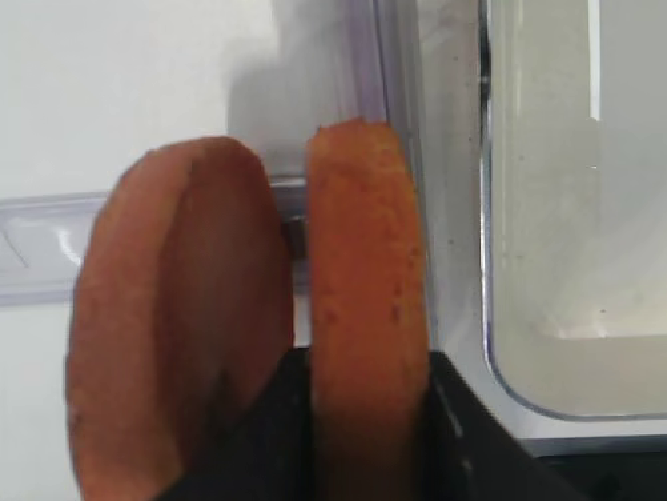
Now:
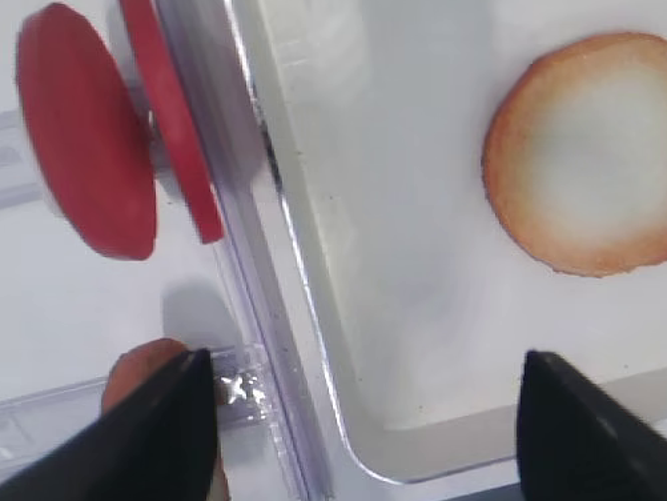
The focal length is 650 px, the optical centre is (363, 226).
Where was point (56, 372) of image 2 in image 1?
[62, 171]
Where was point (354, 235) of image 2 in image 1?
[574, 8]
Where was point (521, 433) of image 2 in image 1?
on the gripper
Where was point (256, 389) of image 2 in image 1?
hidden
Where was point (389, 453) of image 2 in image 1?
[544, 371]
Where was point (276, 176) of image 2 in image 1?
out of view
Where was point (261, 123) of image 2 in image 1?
out of view
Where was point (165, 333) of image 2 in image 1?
[230, 131]
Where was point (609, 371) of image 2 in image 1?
out of view
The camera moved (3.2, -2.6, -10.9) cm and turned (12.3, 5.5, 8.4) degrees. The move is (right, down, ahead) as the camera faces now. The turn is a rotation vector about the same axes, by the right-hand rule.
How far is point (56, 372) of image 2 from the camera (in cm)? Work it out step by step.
In image 1: (62, 171)
Lens distortion: small
Corrected for the turn = (62, 171) rotated by (-12.3, -5.5, -8.4) degrees = (-17, 364)
Disparity in x = -17 - 56 = -73 px
Pixels from centre = -17 - 363 = -380 px
Depth = (focal length * move right - pixels from centre * move ahead) / disparity = (650 * 3.2 - (-380) * (-10.9)) / (-73) = (2080 - 4142) / (-73) = -2062 / (-73) = 28.2 cm
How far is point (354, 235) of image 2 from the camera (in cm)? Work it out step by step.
In image 1: (574, 8)
Lens distortion: small
Corrected for the turn = (574, 8) rotated by (-12.3, -5.5, -8.4) degrees = (477, 136)
Disparity in x = 477 - 354 = 123 px
Pixels from centre = 477 - 363 = 114 px
Depth = (focal length * move right - pixels from centre * move ahead) / disparity = (650 * 3.2 - 114 * (-10.9)) / 123 = (2080 - (-1242.6)) / 123 = 3322.6 / 123 = 27.0 cm
